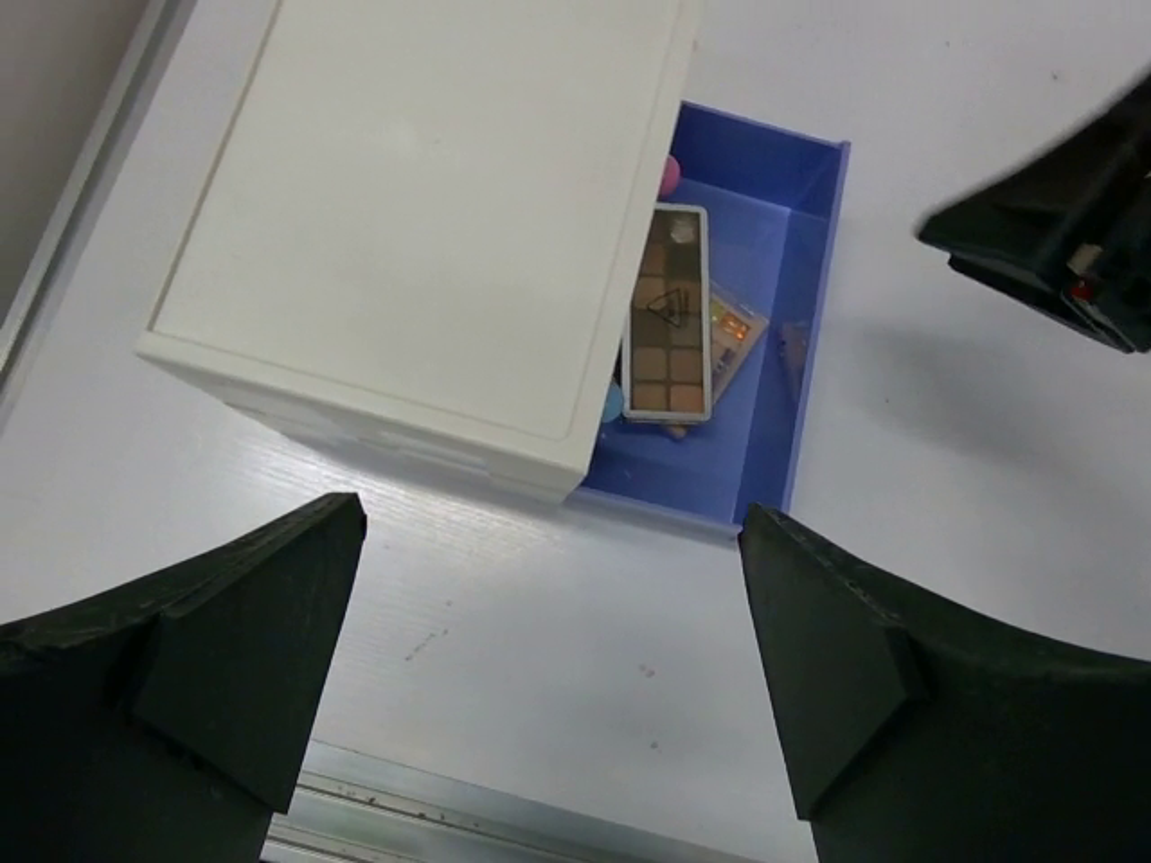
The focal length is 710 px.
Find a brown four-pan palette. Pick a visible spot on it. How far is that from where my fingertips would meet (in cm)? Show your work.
Where the fingertips would meet: pixel (546, 517), depth ≈ 14.9 cm
Brown four-pan palette: pixel (669, 324), depth ≈ 40.5 cm
Ahead = object depth - fingertip depth = 40.5 - 14.9 = 25.6 cm
Right of the fingertips ≈ 6.0 cm
Down from the fingertips ≈ -8.2 cm
Total distance = √(ahead² + right² + down²) = √(25.6² + 6.0² + (-8.2)²) = 27.5 cm
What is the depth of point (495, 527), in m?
0.409
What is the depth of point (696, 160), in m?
0.433
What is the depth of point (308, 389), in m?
0.254
